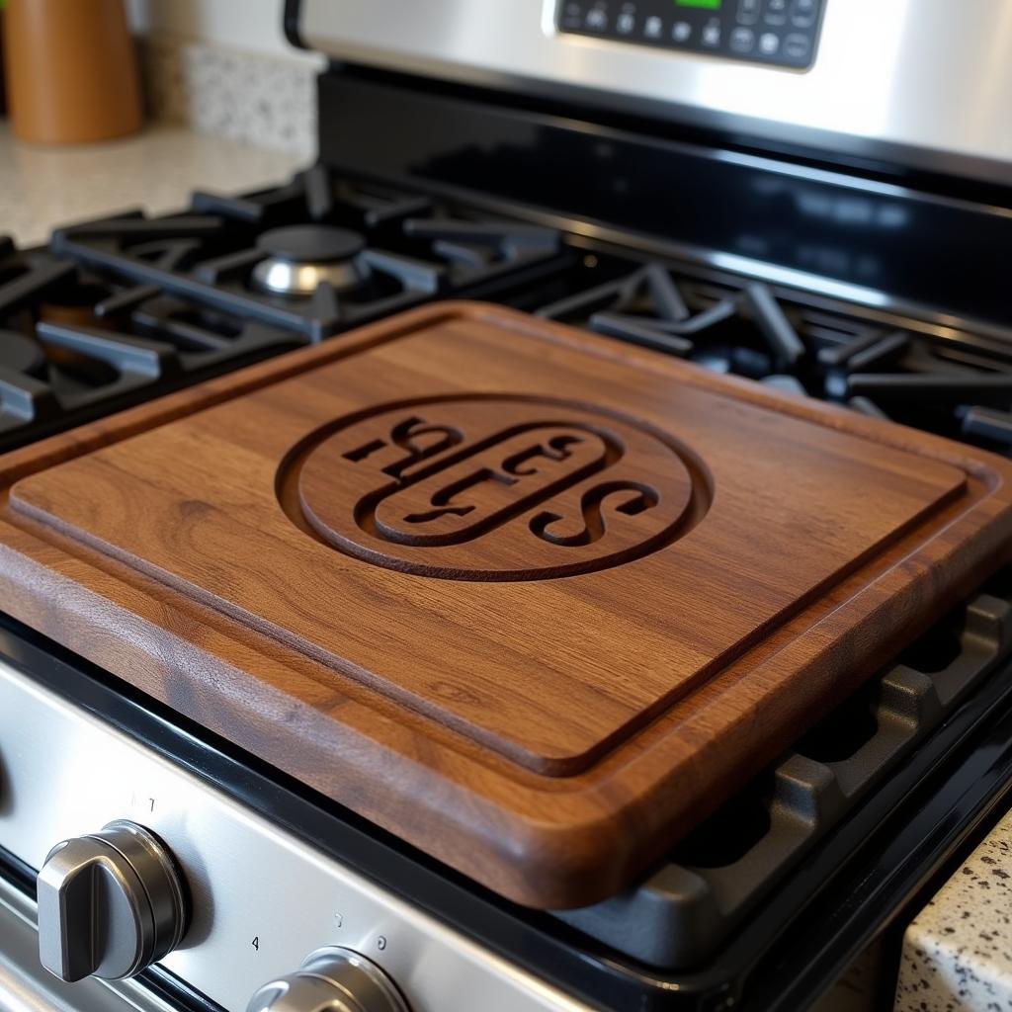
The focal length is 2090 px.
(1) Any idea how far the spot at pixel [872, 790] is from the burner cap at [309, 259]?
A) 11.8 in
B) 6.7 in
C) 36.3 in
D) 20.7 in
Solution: D)
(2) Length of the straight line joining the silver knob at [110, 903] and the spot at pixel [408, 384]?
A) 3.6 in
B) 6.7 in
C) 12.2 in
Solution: C)
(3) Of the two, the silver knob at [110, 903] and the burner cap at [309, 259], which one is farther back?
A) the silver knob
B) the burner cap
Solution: B)
